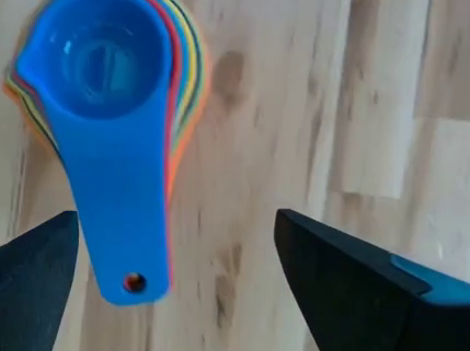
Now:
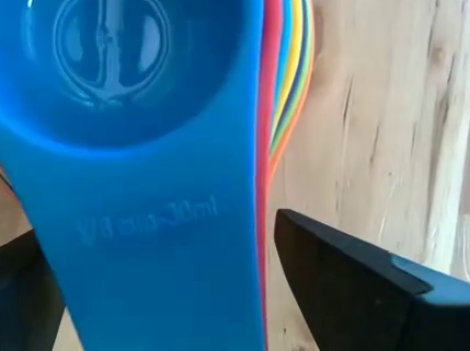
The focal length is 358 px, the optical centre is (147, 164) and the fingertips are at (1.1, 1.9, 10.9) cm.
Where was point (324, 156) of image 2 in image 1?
[241, 148]
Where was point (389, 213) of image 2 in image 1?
[281, 188]
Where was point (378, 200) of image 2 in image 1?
[274, 179]
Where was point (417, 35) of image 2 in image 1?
[301, 75]
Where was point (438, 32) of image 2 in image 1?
[314, 74]
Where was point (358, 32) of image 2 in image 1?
[265, 71]
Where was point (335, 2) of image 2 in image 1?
[251, 53]
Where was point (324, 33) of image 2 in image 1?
[243, 71]
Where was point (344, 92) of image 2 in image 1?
[255, 108]
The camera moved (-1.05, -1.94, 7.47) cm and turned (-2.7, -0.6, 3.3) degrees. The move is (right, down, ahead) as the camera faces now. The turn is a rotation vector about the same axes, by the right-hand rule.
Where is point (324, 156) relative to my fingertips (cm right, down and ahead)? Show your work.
In image 1: (241, 148)
Lens distortion: small
Without the rotation = (241, 148) rotated by (2.7, 0.6, -3.3) degrees = (244, 125)
Disparity in x = 244 - 324 = -80 px
Pixels from centre = 244 - 147 = 97 px
Depth = (focal length * move right - pixels from centre * move ahead) / disparity = (358 * (-1.05) - 97 * 7.47) / (-80) = (-375.9 - 724.59) / (-80) = -1100.49 / (-80) = 13.8 cm
Right of the camera = (x - centre x) * depth / focal length = (324 - 147) * 13.8 / 358 = 6.8 cm
Down from the camera = (y - centre y) * depth / focal length = (156 - 164) * 13.8 / 358 = -0.3 cm
Offset = (right, down, depth) - fingertips = (6.8, -0.3, 13.8) - (1.1, 1.9, 10.9) = (5.7, -2.2, 2.9) cm
If I closed now, would that point be between the fingertips? no
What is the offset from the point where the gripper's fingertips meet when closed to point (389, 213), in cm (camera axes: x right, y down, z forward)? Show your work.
In image 1: (281, 188)
Lens distortion: small
Without the rotation = (281, 188) rotated by (2.7, 0.6, -3.3) degrees = (286, 163)
Disparity in x = 286 - 389 = -103 px
Pixels from centre = 286 - 147 = 139 px
Depth = (focal length * move right - pixels from centre * move ahead) / disparity = (358 * (-1.05) - 139 * 7.47) / (-103) = (-375.9 - 1038.33) / (-103) = -1414.23 / (-103) = 13.7 cm
Right of the camera = (x - centre x) * depth / focal length = (389 - 147) * 13.7 / 358 = 9.3 cm
Down from the camera = (y - centre y) * depth / focal length = (213 - 164) * 13.7 / 358 = 1.9 cm
Offset = (right, down, depth) - fingertips = (9.3, 1.9, 13.7) - (1.1, 1.9, 10.9) = (8.2, 0.0, 2.8) cm
If I closed now, would that point be between the fingertips? no
